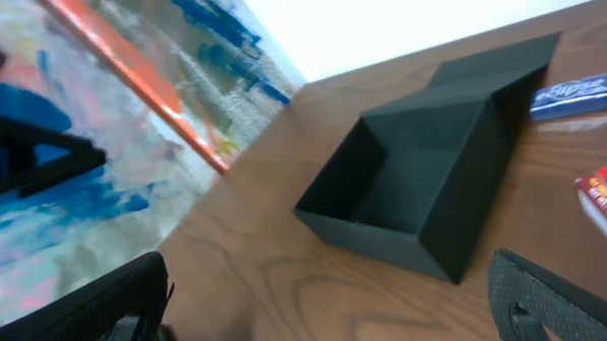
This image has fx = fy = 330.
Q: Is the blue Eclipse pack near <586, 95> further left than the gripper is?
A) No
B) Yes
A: A)
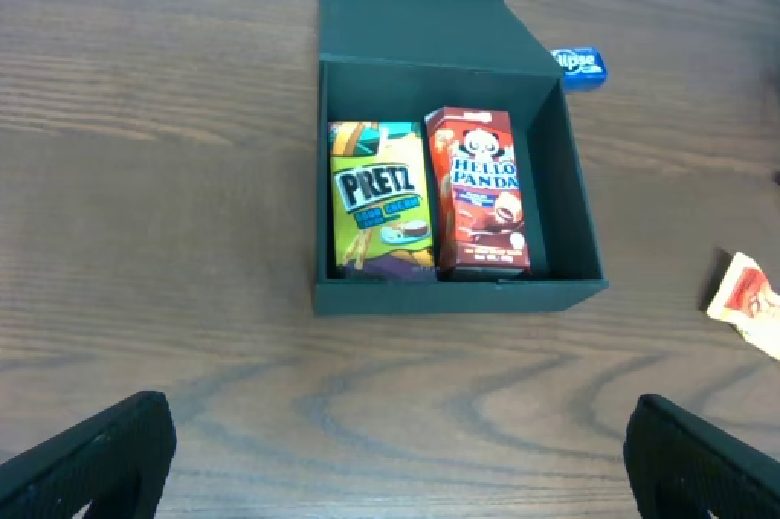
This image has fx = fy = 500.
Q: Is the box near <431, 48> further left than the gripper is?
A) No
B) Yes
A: A)
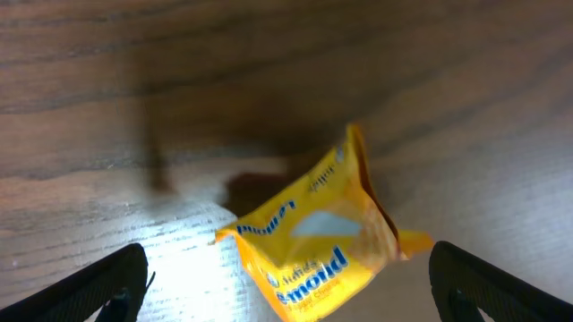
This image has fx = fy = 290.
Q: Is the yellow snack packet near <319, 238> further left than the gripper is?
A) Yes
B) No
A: B)
